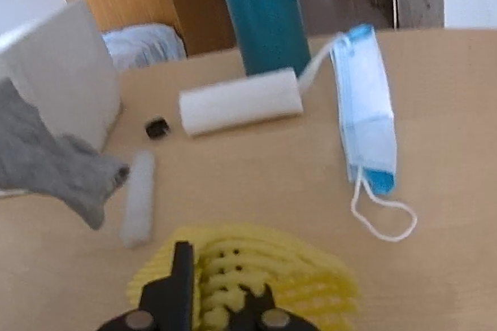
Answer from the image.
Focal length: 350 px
Which way across the photo must the white roll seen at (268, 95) be dragged so that it reaches the blue face mask? Answer right or left.
Answer:
right
Is the white roll narrow enough to fit between fingers with a 2.2 centimeters opening?
Answer:
no
